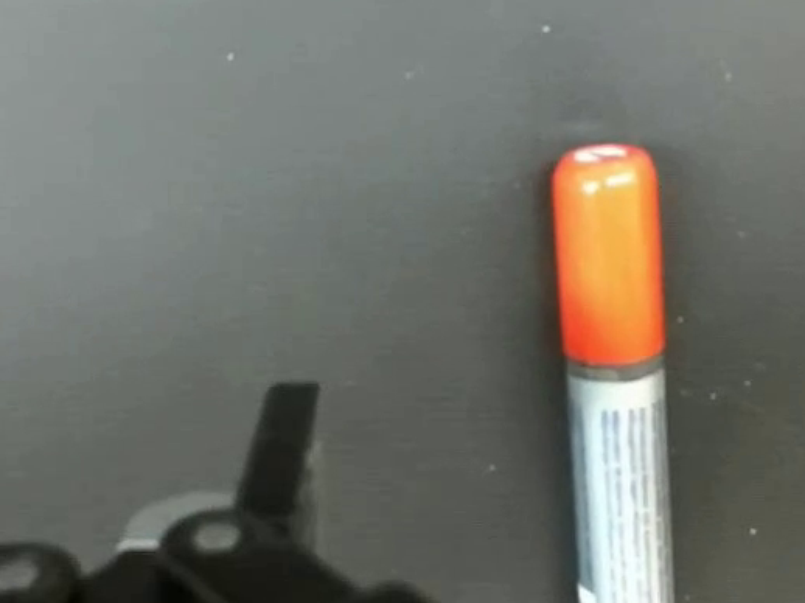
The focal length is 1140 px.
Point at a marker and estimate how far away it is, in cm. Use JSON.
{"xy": [606, 174], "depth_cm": 19.5}
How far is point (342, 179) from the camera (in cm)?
20.5
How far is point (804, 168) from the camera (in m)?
0.208
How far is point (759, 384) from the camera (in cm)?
22.2
